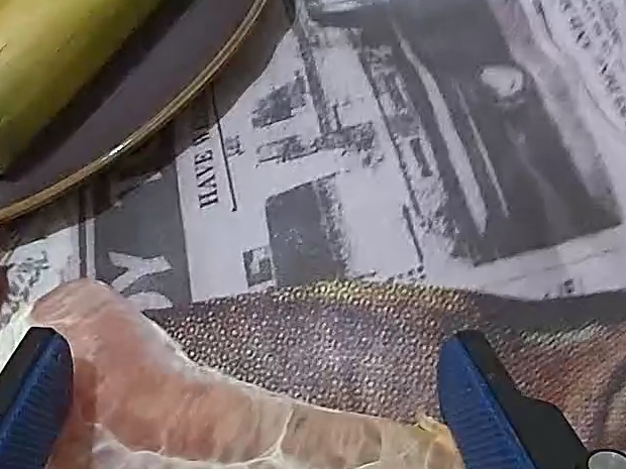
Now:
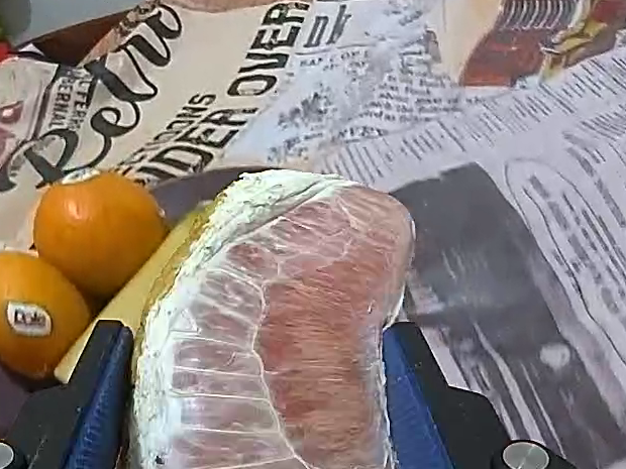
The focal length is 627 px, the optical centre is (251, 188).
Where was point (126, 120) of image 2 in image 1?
out of view
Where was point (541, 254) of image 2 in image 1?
out of view
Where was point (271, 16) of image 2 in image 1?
out of view
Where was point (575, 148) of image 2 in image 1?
out of view
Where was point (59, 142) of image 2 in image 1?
out of view
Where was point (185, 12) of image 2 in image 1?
out of view
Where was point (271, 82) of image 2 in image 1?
out of view
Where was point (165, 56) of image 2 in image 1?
out of view
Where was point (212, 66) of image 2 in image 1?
out of view
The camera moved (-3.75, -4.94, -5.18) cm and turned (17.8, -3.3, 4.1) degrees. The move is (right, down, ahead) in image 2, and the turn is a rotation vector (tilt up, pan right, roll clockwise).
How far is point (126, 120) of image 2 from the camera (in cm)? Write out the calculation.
Match in image 1: out of view, so can't triangulate
Estimated depth ≈ 51.7 cm
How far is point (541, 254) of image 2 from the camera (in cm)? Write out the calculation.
Match in image 1: out of view, so can't triangulate
Estimated depth ≈ 25.1 cm
